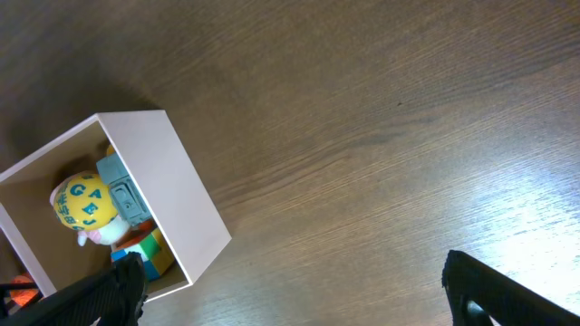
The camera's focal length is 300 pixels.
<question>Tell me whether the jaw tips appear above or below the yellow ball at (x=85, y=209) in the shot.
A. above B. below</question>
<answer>B</answer>
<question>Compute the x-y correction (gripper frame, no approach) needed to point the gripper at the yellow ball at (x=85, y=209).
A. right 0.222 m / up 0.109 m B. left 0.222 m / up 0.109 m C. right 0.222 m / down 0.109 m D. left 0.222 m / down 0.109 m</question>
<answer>D</answer>
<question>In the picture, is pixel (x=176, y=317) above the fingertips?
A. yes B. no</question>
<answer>B</answer>
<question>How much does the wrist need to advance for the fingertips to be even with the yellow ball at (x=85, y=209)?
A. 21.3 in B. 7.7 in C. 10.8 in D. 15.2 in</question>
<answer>B</answer>
